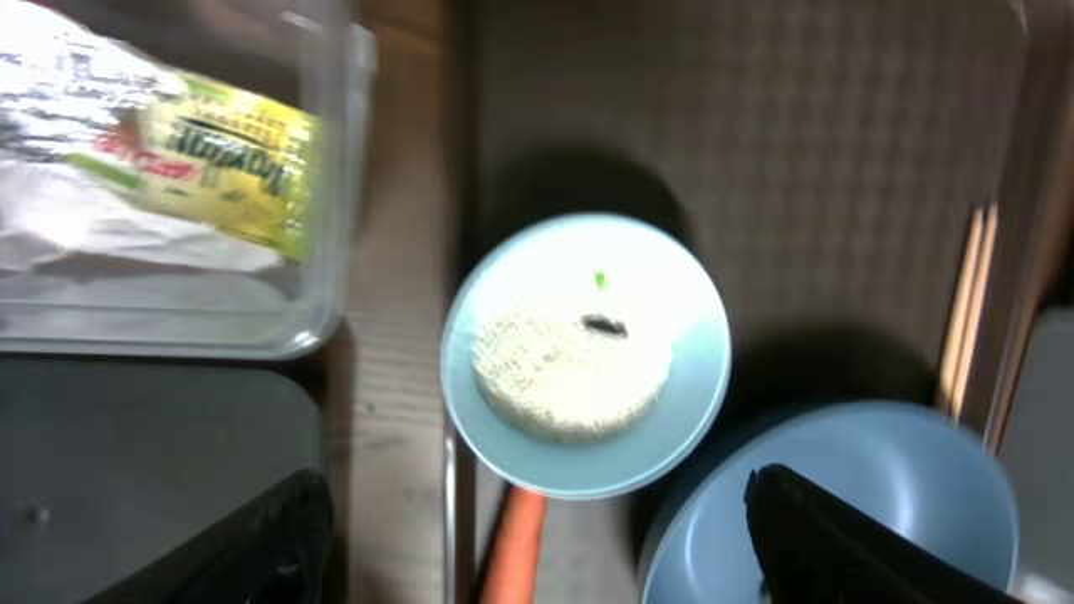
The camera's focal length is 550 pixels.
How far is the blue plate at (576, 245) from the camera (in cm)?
23.8
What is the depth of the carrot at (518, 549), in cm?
29.3
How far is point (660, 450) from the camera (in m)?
0.244
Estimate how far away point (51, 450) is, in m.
0.247
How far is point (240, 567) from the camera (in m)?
0.067
